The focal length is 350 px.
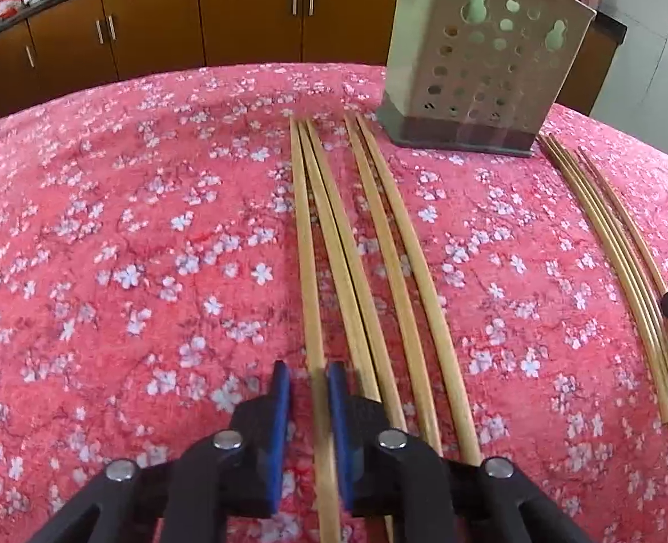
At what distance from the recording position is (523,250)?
177 millimetres

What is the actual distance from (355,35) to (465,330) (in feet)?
4.434

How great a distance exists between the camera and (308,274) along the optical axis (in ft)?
0.502

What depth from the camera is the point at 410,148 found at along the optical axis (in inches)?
8.90

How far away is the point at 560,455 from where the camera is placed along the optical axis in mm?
111

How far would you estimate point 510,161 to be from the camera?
0.773ft

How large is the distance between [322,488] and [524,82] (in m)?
0.261

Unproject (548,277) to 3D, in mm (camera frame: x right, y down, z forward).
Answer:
(118, 2, 167)

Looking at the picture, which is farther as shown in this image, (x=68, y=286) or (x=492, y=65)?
(x=492, y=65)

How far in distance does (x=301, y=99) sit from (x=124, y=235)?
6.78 inches

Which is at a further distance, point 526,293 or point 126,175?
point 126,175

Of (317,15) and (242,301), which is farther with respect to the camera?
(317,15)

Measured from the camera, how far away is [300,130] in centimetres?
22.3

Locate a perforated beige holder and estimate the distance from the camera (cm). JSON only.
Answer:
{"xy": [482, 59], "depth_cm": 17.6}

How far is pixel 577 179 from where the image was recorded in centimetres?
23.2

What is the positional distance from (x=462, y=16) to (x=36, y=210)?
284 mm

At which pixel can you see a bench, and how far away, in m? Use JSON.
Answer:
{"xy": [82, 258], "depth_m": 0.145}

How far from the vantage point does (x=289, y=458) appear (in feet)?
0.351

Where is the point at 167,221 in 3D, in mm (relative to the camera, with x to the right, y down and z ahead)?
(-85, -26, 164)
